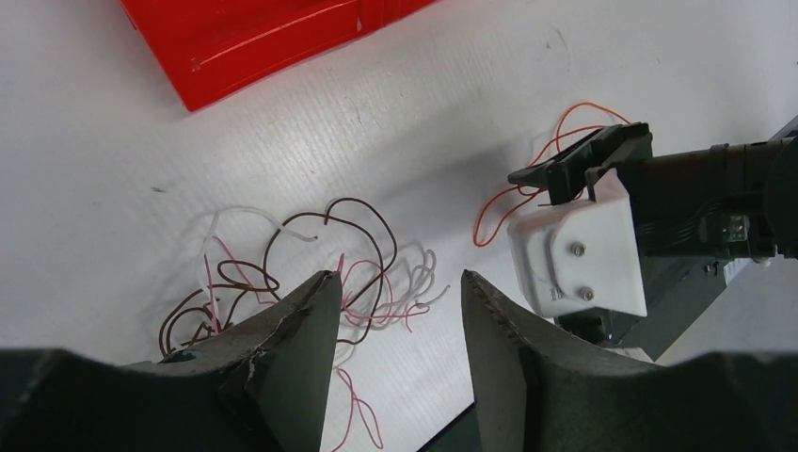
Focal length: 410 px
From the fingertips, the distance to the red tray at column 223, row 41 comes to fifteen centimetres.
